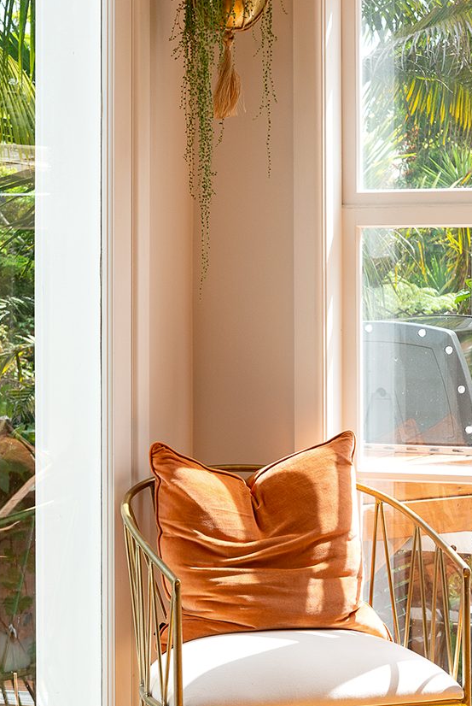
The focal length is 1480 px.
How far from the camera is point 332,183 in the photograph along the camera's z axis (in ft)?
12.6

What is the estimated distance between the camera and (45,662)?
3.36 meters

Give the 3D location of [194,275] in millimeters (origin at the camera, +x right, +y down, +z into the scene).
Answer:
(-112, -207, 3952)

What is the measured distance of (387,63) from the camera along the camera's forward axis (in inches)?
151

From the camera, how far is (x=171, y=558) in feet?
11.4

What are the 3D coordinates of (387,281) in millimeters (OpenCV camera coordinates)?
(394, -186, 3865)

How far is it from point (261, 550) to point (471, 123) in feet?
3.98

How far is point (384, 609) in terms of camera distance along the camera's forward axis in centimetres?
388

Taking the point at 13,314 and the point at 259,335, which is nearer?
the point at 13,314

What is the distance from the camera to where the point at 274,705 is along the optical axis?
314 cm

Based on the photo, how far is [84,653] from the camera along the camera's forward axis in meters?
3.51

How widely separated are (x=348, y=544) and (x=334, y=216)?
0.87m

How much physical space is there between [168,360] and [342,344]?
46cm

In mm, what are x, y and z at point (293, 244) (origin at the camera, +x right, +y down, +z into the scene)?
(149, -283, 3843)

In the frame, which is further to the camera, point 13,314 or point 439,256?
point 439,256

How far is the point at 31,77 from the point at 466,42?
117cm

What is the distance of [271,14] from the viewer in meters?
3.78

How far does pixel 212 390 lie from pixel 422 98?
3.08 ft

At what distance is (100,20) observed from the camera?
3538 mm

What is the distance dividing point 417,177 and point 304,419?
691mm
